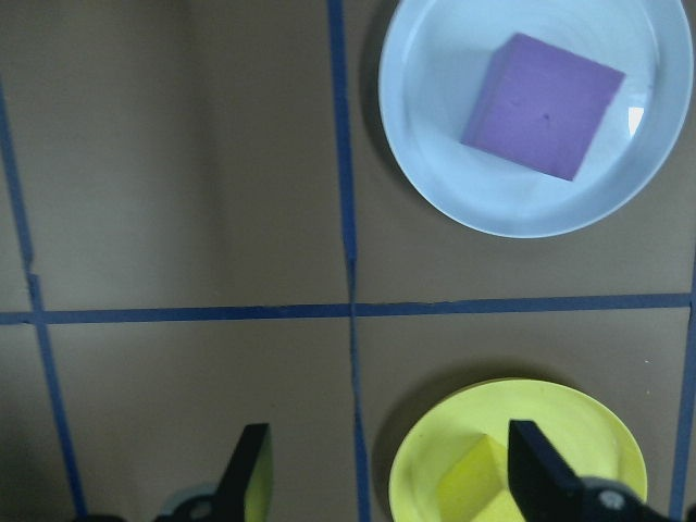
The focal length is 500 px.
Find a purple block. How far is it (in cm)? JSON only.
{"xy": [544, 102], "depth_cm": 27.1}
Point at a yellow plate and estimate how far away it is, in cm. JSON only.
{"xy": [477, 419], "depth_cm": 38.0}
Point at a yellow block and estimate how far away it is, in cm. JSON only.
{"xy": [467, 485], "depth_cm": 36.1}
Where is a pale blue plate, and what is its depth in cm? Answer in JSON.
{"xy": [436, 162], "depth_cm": 33.8}
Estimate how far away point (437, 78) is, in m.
0.33
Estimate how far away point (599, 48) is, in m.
0.32
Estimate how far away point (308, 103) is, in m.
0.34
